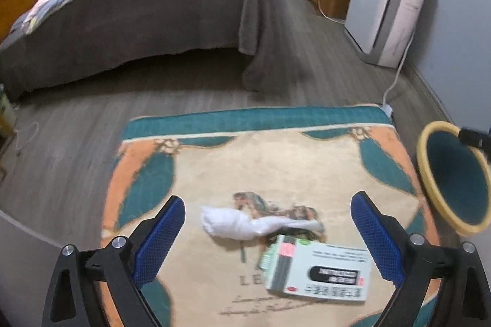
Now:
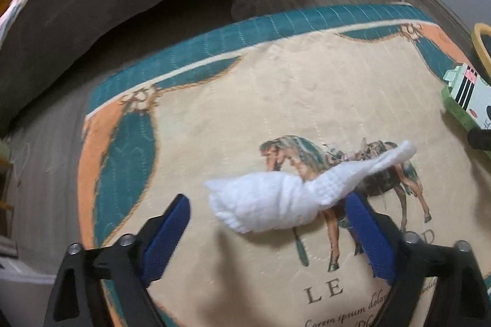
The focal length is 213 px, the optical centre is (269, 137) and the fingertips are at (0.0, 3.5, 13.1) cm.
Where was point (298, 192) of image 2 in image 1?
[245, 223]
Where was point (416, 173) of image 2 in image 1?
[324, 229]
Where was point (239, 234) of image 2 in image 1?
[211, 236]
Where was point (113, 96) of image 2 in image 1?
[148, 135]
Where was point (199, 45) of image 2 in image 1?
[211, 121]
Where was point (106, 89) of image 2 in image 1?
[142, 127]
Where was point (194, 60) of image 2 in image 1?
[207, 131]
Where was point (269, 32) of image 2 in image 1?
[257, 124]
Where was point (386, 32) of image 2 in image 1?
[337, 133]
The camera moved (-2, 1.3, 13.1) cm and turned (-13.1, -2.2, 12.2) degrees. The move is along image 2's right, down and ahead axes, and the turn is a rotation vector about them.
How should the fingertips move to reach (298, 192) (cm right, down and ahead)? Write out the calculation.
Match in image 1: (245, 223)
Lens distortion: small
Without the rotation = (245, 223) rotated by (13.1, 2.2, -12.2) degrees = (267, 173)
Parallax in x = 267 - 298 = -31 px
Pixels from centre = 267 - 269 = -2 px
Depth = (focal length × move right - pixels from centre × move ahead) / parallax = (213 × (-2) - (-2) × 13.1) / (-31) = (-426 - (-26.2)) / (-31) = -399.8 / (-31) = 12.9 cm
Right of the camera = (x - centre x) × depth / focal length = (298 - 269) × 12.9 / 213 = 1.8 cm
Down from the camera = (y - centre y) × depth / focal length = (192 - 137) × 12.9 / 213 = 3.3 cm
From the fingertips = (right, down, depth) - fingertips = (1.8, 3.3, 12.9) - (0.0, 3.5, 13.1) = (1.8, -0.2, -0.2) cm
Between the fingers? yes
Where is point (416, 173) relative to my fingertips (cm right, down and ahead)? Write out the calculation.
Match in image 1: (324, 229)
Lens distortion: too large to triangulate
Estimated depth ≈ 14.3 cm
Right of the camera ≈ 12.1 cm
Down from the camera ≈ 3.0 cm
From the fingertips = (right, down, depth) - fingertips = (12.1, 3.0, 14.3) - (0.0, 3.5, 13.1) = (12.1, -0.5, 1.2) cm
Between the fingers? no
